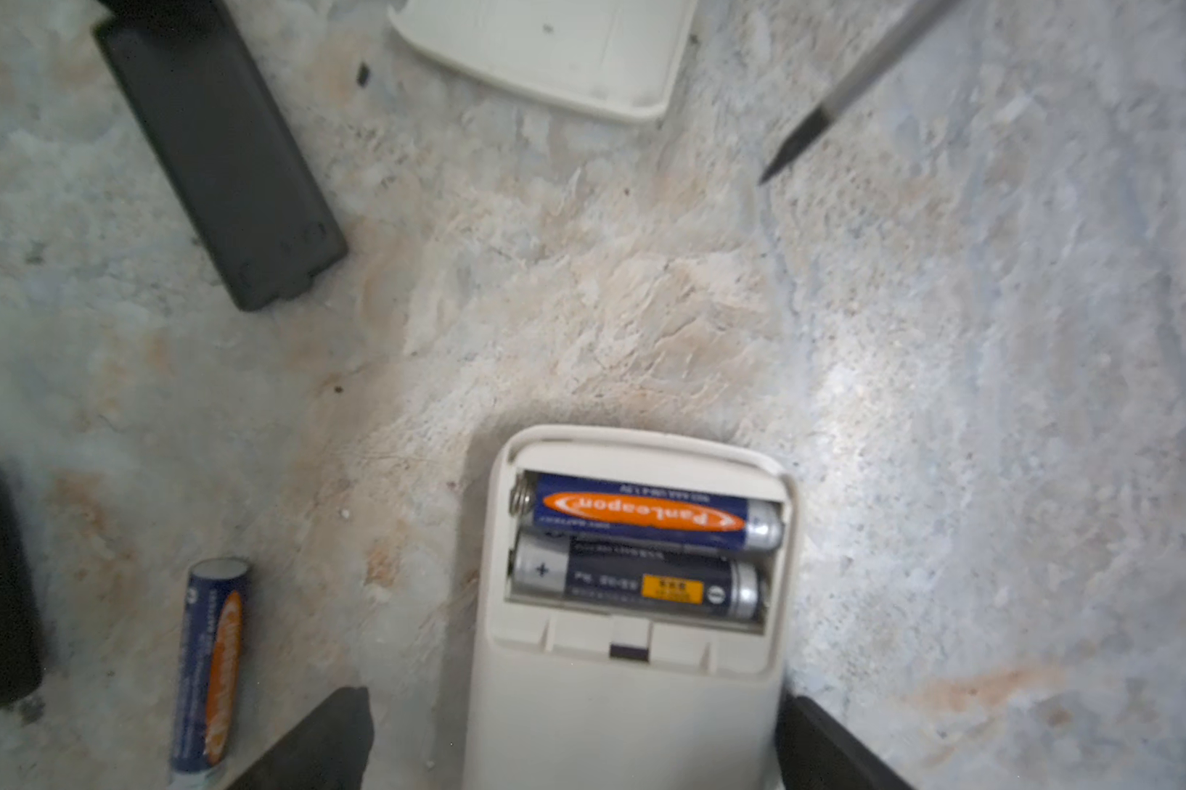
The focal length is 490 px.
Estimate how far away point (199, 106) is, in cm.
8.9
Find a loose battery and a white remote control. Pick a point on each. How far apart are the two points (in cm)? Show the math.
Loose battery: at (210, 672), depth ≈ 9.4 cm
White remote control: at (620, 730), depth ≈ 8.5 cm
Gap across the image ≈ 7.8 cm
Depth gap = 9.4 - 8.5 = 0.9 cm
Total distance = √(gap across the image² + depth gap²) = √(7.8² + 0.9²) = 7.9 cm
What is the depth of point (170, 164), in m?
0.091
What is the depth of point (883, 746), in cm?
10.0
